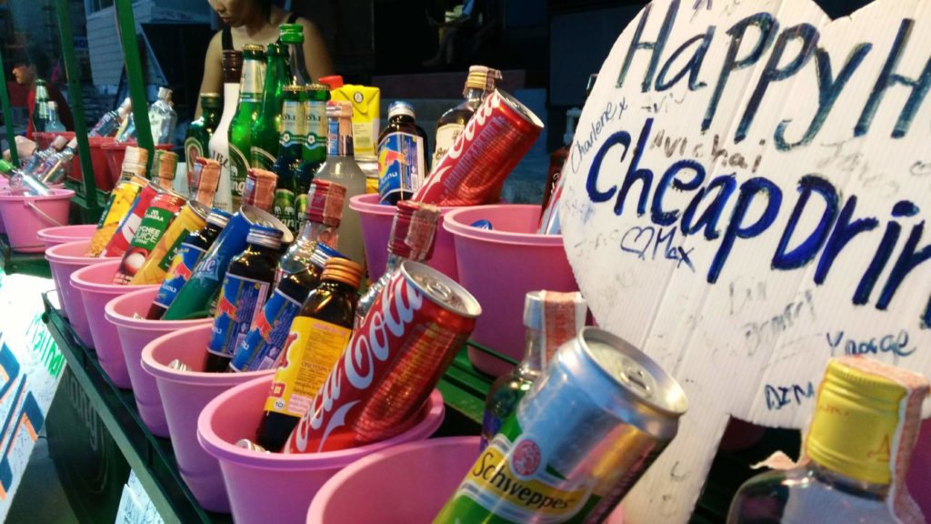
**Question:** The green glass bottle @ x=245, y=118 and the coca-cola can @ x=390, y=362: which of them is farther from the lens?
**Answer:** the green glass bottle

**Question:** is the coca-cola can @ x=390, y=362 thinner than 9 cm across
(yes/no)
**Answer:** yes

